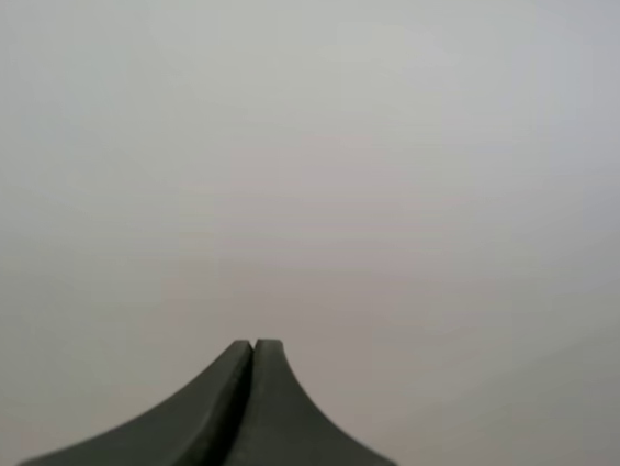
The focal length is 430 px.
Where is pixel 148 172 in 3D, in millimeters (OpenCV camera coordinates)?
(-190, -71, 498)

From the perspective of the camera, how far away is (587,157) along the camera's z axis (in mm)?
414

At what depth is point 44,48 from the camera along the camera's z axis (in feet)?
1.63

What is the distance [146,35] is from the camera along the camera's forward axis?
1.555ft

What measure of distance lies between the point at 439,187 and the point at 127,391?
1.545ft

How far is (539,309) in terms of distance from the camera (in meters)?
0.44

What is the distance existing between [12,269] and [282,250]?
0.37 meters

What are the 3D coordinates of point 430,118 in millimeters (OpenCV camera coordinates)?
(122, -116, 433)

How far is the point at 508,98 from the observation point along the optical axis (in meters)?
0.42

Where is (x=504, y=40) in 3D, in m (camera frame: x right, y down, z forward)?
(0.187, -0.186, 0.414)

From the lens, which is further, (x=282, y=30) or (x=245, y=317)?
(x=245, y=317)

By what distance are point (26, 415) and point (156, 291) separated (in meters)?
0.31

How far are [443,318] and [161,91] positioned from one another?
1.318 ft

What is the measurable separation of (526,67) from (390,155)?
15.2cm

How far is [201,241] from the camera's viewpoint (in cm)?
49.8

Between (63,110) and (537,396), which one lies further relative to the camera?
(63,110)

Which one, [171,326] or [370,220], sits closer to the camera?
[370,220]

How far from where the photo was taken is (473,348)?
45.8 cm

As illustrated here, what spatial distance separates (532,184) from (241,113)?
1.019 ft

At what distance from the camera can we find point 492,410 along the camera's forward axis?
18.25 inches

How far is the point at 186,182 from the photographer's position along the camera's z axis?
491 mm
